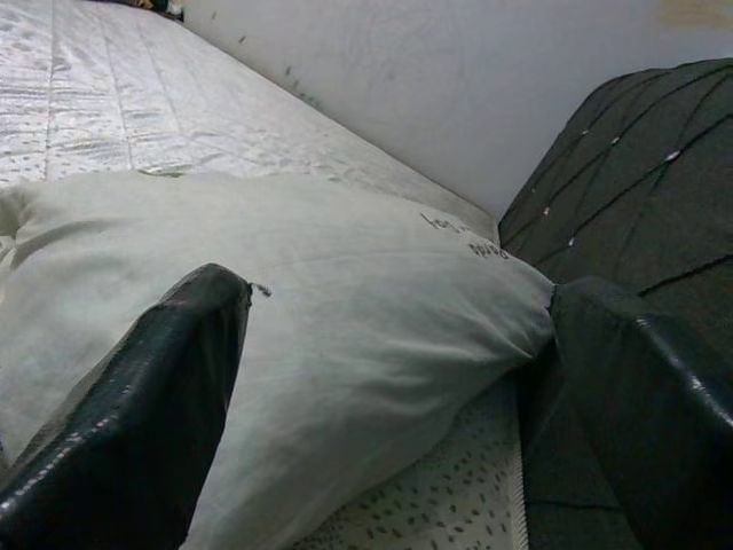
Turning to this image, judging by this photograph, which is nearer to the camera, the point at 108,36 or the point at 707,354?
the point at 707,354

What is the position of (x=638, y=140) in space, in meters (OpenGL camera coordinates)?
(0.420, 0.202, -0.731)

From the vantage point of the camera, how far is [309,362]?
259 millimetres

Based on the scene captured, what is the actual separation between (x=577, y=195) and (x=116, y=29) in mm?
1099

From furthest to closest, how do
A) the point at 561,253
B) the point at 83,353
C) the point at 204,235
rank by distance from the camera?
the point at 561,253 > the point at 204,235 > the point at 83,353

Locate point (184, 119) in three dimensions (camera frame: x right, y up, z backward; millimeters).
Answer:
(-333, 274, -853)

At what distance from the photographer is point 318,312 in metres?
0.291

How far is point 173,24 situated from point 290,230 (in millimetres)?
1441

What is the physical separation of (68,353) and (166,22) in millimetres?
1492

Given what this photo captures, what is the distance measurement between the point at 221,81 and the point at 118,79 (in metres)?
0.373

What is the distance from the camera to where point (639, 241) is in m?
0.551

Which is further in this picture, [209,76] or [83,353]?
[209,76]

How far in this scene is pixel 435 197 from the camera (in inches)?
51.99

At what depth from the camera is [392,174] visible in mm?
1301

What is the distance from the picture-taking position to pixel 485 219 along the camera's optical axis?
1388mm

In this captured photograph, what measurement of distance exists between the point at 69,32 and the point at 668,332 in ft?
3.831

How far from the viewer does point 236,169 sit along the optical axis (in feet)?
2.604

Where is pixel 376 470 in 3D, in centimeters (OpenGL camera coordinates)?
(0.5, -13.3, -31.4)

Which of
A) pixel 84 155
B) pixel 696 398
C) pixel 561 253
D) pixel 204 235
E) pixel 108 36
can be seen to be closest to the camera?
pixel 696 398

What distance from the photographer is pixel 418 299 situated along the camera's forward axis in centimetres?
37.2

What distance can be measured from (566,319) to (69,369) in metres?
0.247

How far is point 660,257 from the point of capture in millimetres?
490
